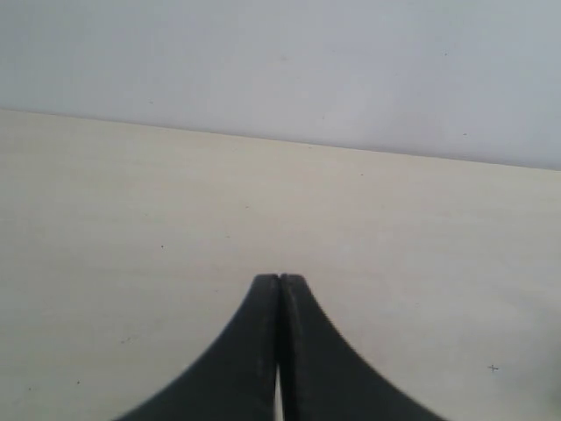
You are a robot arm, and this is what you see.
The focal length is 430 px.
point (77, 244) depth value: 41 cm
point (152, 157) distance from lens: 55 cm
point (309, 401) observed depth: 6 cm
